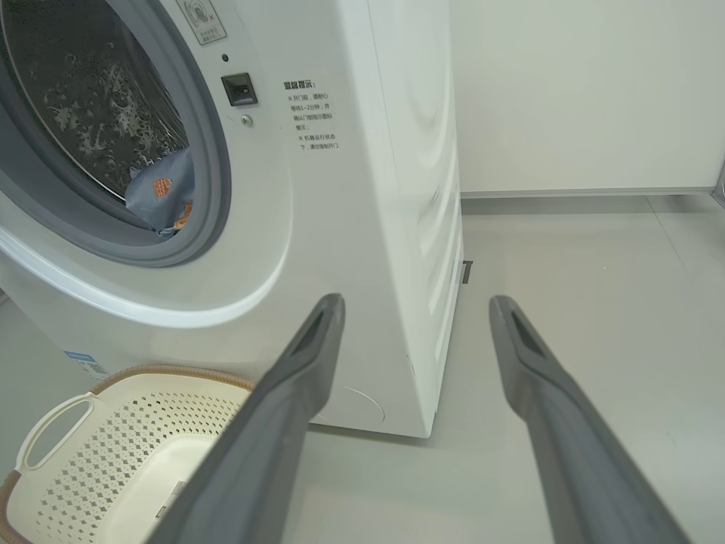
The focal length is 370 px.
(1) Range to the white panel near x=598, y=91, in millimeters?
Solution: The white panel near x=598, y=91 sits about 692 mm away.
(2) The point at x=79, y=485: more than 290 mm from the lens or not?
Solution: Yes
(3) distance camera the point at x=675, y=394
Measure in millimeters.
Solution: Its depth is about 473 mm.
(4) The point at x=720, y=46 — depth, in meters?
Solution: Close to 0.58 m.
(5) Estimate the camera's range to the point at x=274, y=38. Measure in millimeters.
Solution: That's 227 mm.
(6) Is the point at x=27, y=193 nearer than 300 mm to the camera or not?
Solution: No
